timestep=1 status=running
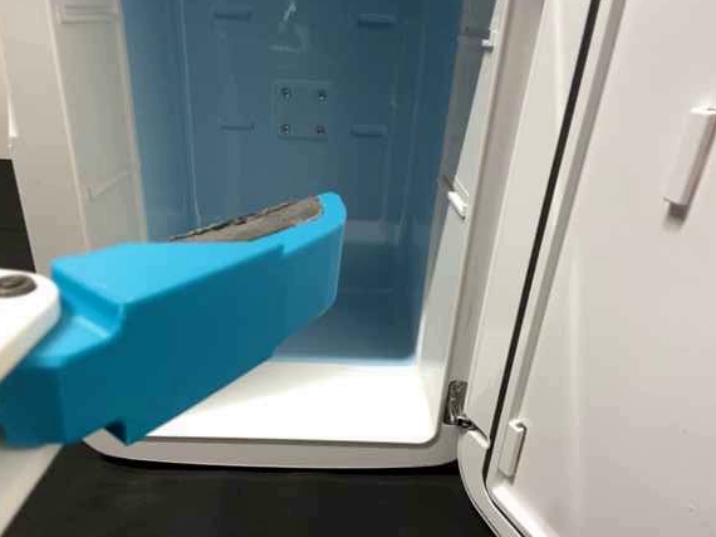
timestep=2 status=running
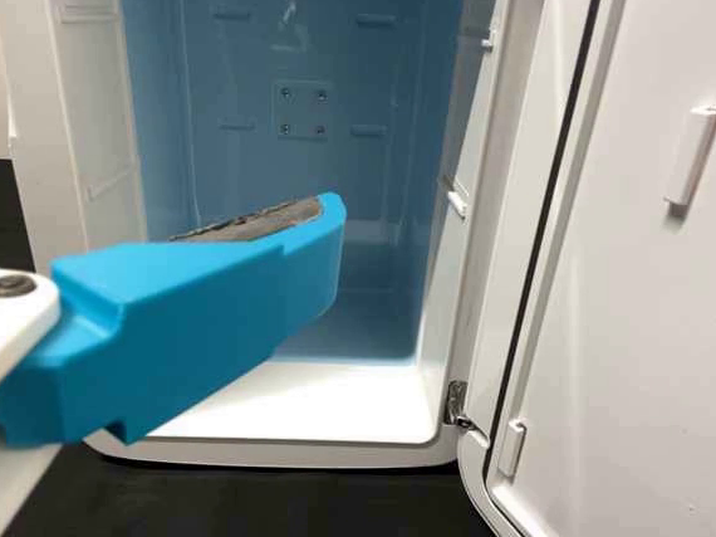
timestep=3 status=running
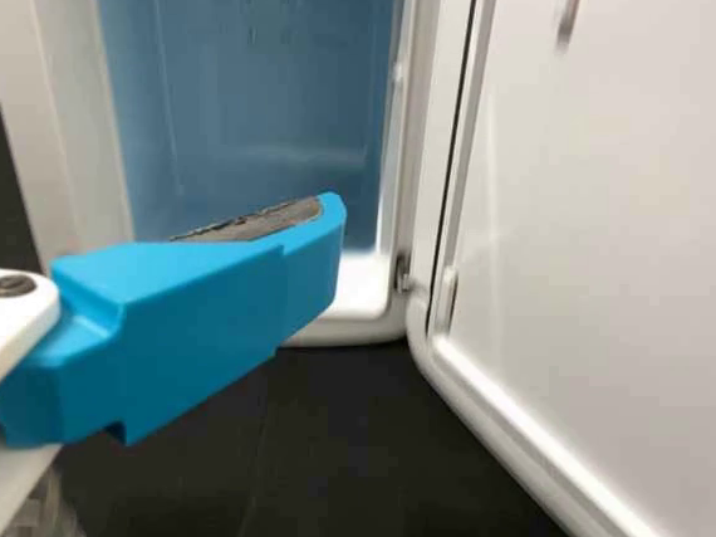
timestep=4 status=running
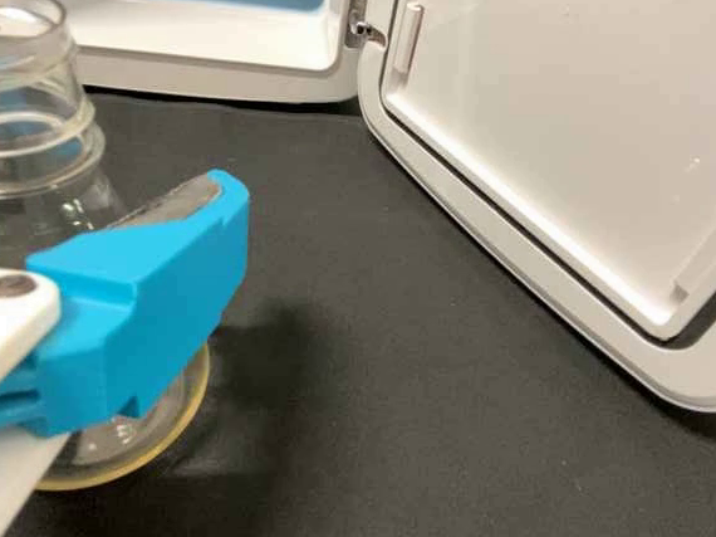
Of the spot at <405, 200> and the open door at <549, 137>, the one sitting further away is the spot at <405, 200>.
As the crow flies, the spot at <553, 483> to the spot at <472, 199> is 138mm.
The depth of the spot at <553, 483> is 195mm.
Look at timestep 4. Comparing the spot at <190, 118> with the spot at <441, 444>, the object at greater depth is the spot at <190, 118>.
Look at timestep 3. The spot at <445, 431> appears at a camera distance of 332mm.
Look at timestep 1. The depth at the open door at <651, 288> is 225mm.
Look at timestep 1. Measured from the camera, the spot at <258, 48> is 396mm away.
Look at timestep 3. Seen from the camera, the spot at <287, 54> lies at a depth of 462mm.
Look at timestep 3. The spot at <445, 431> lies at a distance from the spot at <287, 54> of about 327mm.
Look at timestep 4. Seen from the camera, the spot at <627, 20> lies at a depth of 200mm.
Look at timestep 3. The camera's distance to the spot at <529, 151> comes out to 270mm.
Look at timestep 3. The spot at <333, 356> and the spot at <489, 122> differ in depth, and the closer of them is the spot at <489, 122>.
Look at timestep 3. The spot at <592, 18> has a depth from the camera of 229mm.
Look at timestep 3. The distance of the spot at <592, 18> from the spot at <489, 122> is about 74mm.
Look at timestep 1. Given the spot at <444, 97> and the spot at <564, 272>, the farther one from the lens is the spot at <444, 97>.
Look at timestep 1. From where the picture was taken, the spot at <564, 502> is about 280mm away.
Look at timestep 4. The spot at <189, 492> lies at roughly 174mm from the camera.
